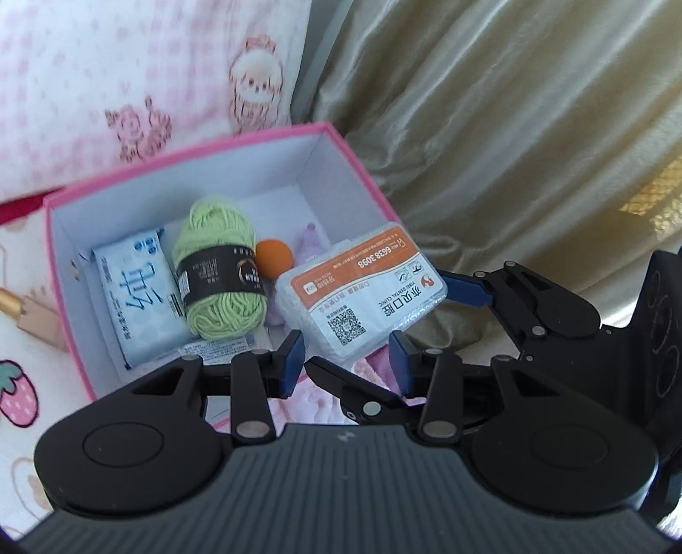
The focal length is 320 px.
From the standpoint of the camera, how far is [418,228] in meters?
0.639

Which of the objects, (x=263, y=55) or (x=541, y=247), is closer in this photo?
(x=263, y=55)

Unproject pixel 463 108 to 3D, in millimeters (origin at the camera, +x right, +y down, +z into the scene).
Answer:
(208, -269, 484)

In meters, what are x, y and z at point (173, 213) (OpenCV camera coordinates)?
(-0.178, -0.051, 0.297)

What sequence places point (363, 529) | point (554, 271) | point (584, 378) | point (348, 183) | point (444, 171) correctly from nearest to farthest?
point (363, 529), point (584, 378), point (348, 183), point (554, 271), point (444, 171)

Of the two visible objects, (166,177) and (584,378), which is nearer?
(584,378)

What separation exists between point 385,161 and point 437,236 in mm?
185

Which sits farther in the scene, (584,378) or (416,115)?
(416,115)

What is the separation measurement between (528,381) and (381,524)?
0.064 metres

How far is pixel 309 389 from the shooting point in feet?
0.991

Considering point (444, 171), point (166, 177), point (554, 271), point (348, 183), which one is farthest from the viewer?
point (444, 171)

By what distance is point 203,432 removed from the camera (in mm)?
57

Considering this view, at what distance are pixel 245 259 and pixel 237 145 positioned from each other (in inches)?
4.16

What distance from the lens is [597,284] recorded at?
0.996ft

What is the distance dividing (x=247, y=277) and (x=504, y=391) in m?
0.221

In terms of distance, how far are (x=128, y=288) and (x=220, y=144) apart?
0.520 feet

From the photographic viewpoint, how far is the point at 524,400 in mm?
64

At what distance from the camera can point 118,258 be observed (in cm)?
25.1

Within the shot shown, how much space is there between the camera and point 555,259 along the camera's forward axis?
1.381ft

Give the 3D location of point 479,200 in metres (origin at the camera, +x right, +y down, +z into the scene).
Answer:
(0.243, -0.111, 0.529)

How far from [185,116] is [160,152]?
0.169 feet

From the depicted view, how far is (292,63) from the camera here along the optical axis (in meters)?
0.400

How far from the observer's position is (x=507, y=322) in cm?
15.8
